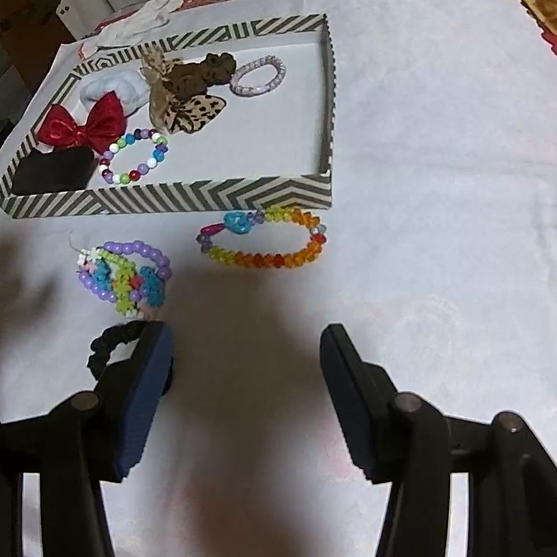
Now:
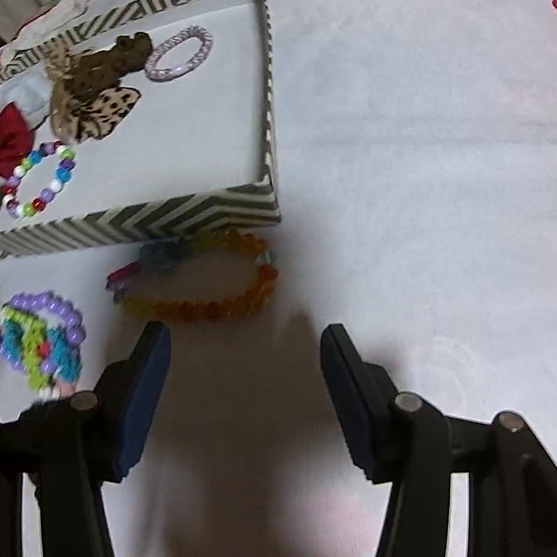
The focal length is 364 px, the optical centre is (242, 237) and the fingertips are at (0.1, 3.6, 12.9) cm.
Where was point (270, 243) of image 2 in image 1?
[322, 220]
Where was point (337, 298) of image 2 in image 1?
[363, 265]
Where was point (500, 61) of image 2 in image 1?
[506, 112]
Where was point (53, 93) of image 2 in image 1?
[153, 90]
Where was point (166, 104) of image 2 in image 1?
[247, 114]
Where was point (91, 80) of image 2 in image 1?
[185, 85]
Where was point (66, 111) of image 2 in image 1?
[167, 106]
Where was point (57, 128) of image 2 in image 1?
[155, 119]
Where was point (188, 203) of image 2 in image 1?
[273, 182]
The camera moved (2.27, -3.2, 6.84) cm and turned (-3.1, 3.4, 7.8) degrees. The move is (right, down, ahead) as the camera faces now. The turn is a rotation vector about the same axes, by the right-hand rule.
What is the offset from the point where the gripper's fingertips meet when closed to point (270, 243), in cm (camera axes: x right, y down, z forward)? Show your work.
Same point in image 1: (322, 220)
Lens distortion: small
Without the rotation = (322, 220) rotated by (3.1, -3.4, -7.8) degrees = (296, 191)
Shift in y = 191 - 243 = -52 px
Pixels from centre = 191 - 237 = -46 px
Depth = (focal length * move down - pixels from centre * move ahead) / shift = (364 * (-3.2) - (-46) * 6.84) / (-52) = (-1164.8 - (-314.64)) / (-52) = -850.16 / (-52) = 16.3 cm
Right of the camera = (x - centre x) * depth / focal length = (270 - 242) * 16.3 / 364 = 1.3 cm
Down from the camera = (y - centre y) * depth / focal length = (243 - 237) * 16.3 / 364 = 0.3 cm
From the fingertips = (right, down, depth) - fingertips = (1.3, 0.3, 16.3) - (0.1, 3.6, 12.9) = (1.2, -3.3, 3.4) cm
Between the fingers? no
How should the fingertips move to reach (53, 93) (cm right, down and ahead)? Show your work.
Same point in image 1: (153, 90)
Lens distortion: too large to triangulate
Depth ~ 23.4 cm
Right of the camera ~ -14.3 cm
Down from the camera ~ -11.0 cm
From the fingertips = (right, down, depth) - fingertips = (-14.3, -11.0, 23.4) - (0.1, 3.6, 12.9) = (-14.4, -14.6, 10.5) cm
Between the fingers? no
